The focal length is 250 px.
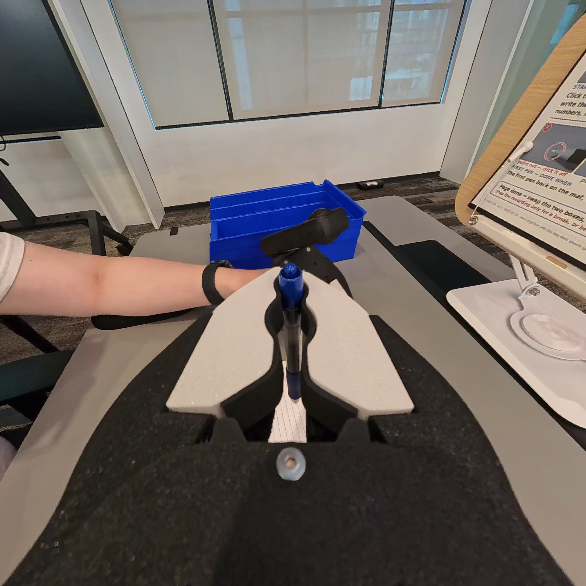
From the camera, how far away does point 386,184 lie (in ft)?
9.79

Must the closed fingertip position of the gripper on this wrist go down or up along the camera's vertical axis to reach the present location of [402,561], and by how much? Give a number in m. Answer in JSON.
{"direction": "down", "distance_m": 0.051}

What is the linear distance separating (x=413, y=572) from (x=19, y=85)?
1.79 metres

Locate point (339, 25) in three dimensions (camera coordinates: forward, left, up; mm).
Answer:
(2098, -397, 2285)

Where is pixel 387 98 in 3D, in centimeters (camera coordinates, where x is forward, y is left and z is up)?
(250.6, -96.3, 198.0)

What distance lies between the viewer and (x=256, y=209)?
587 millimetres

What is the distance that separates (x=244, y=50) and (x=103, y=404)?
9.166 ft

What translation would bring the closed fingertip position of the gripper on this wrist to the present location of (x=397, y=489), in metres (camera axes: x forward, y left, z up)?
(-0.097, -0.020, -0.046)

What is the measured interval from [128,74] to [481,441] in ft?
9.59

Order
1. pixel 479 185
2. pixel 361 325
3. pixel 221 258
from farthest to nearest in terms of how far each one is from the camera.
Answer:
pixel 221 258
pixel 479 185
pixel 361 325

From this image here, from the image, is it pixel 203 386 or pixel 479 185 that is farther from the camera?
pixel 479 185

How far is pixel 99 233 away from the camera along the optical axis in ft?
4.81

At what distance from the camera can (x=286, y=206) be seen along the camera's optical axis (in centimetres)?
60.1

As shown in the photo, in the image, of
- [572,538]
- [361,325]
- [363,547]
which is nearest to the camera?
[363,547]

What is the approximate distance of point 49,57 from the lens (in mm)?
1006

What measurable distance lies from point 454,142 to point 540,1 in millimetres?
1055

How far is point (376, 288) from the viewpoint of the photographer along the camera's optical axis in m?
0.44

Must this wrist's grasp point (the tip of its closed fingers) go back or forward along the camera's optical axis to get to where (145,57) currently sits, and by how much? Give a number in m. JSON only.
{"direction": "forward", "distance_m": 1.805}

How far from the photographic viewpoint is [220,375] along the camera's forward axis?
7.0 cm

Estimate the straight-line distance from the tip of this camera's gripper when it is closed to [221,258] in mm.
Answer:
314

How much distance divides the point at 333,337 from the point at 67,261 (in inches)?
16.88

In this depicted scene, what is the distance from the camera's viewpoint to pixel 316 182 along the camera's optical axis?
110.67 inches

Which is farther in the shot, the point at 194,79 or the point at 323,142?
the point at 323,142

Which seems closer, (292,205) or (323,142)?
(292,205)

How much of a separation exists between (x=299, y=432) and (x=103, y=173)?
2.74 meters

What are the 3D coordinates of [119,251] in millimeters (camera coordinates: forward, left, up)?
(1992, 1406, 333)

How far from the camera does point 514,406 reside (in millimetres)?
273
